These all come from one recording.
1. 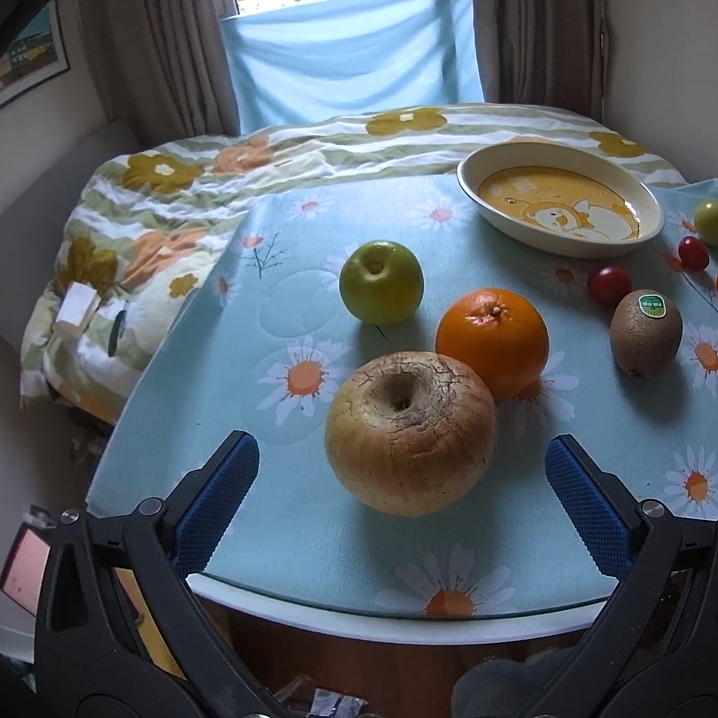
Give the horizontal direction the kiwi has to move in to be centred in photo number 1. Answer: left
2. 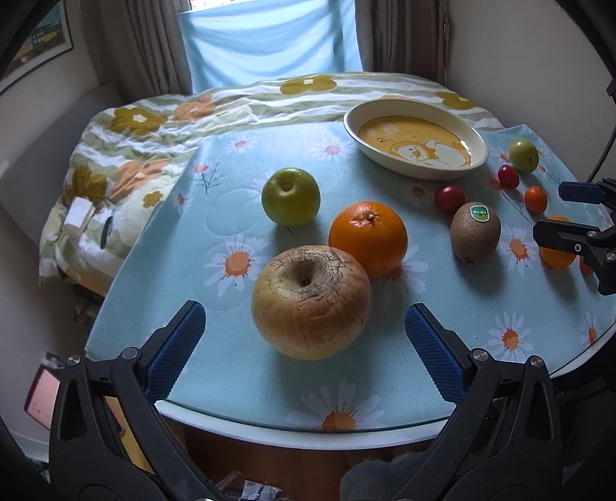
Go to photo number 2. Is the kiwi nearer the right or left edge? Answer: right
